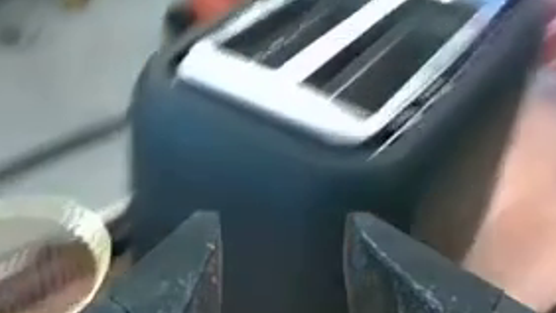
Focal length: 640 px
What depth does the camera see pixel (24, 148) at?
1749 mm
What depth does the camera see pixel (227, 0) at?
2155 mm
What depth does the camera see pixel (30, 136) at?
1791 mm
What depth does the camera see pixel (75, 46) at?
2196 mm
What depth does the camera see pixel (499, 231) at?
470 mm
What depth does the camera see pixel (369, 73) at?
275 mm
